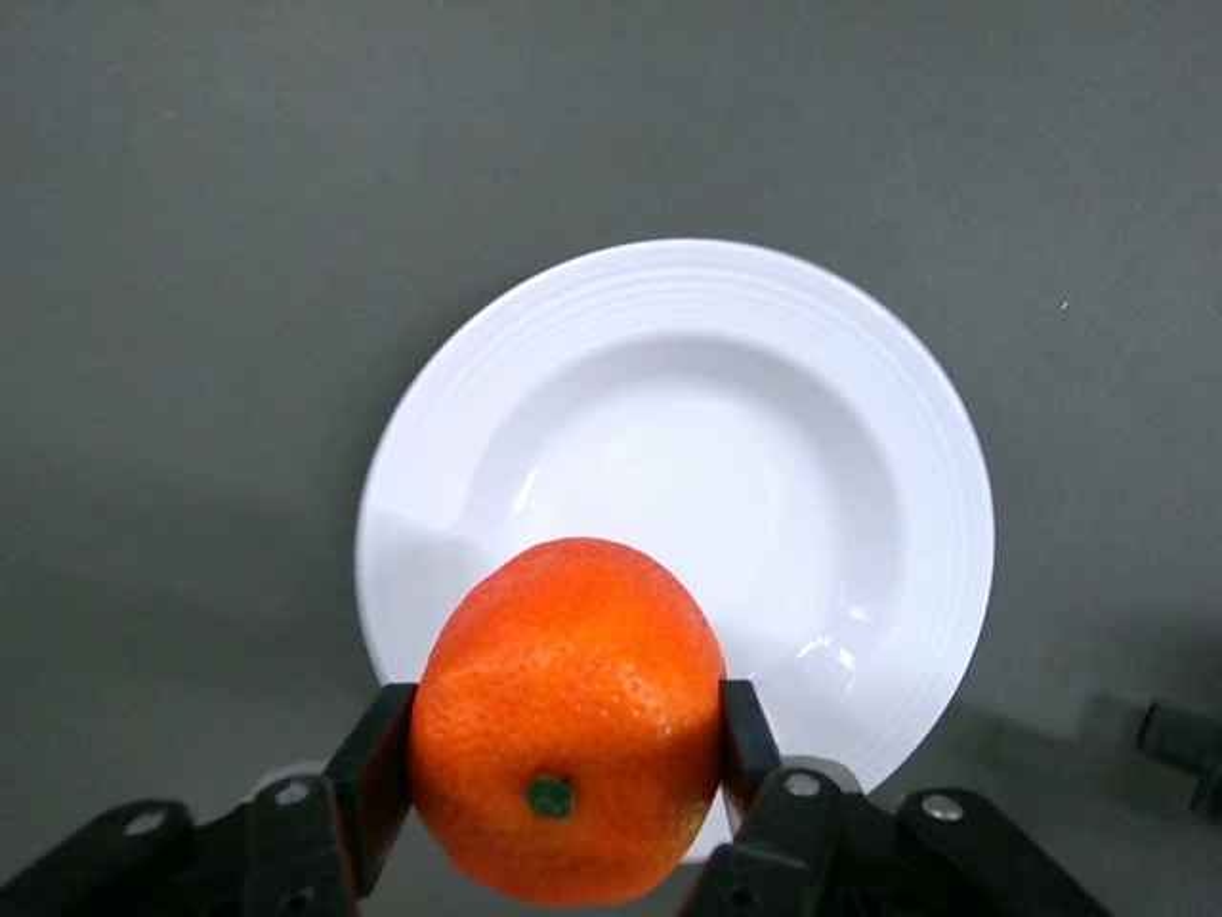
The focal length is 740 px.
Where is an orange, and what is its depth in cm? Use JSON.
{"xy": [568, 717], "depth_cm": 12.6}
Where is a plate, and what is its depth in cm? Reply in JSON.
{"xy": [726, 461], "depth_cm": 27.2}
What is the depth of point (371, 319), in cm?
26.8
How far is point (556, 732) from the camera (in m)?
0.126
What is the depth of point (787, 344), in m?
0.252
